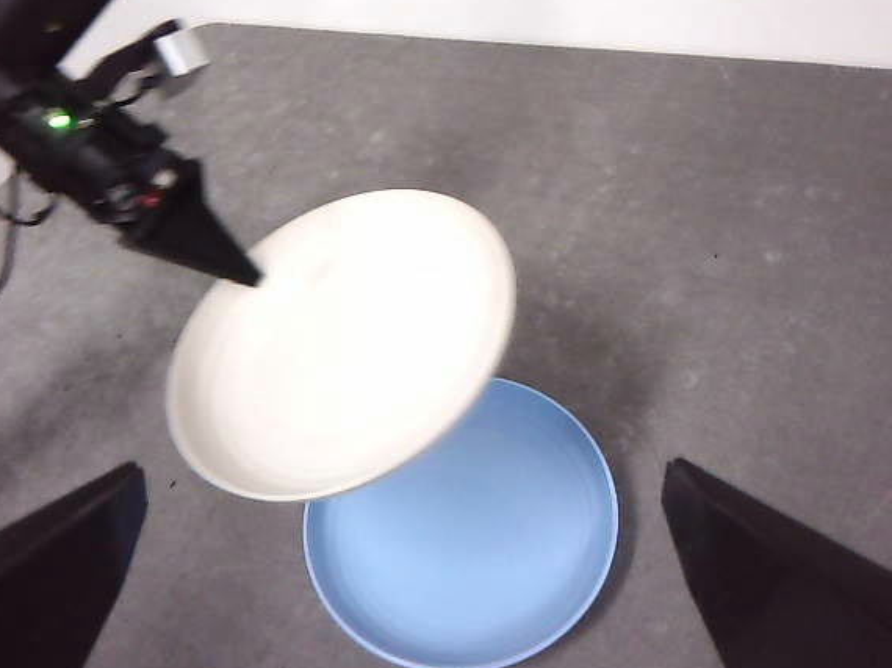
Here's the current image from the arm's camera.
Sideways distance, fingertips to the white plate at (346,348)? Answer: Left 1.2 inches
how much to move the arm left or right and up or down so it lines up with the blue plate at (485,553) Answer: Right 2.0 inches / down 9.1 inches
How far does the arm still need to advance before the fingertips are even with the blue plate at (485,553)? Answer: 10.1 inches
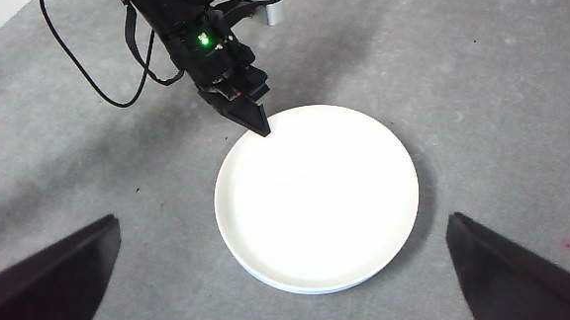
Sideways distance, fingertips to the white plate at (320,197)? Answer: Right 1.6 inches
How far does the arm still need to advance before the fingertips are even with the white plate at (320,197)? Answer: 12.3 inches
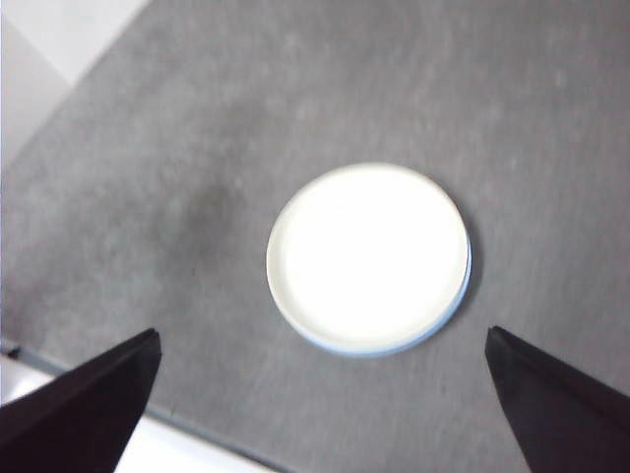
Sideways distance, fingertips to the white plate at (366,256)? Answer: Right 1.8 inches
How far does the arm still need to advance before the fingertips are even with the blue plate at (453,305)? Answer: 9.8 inches
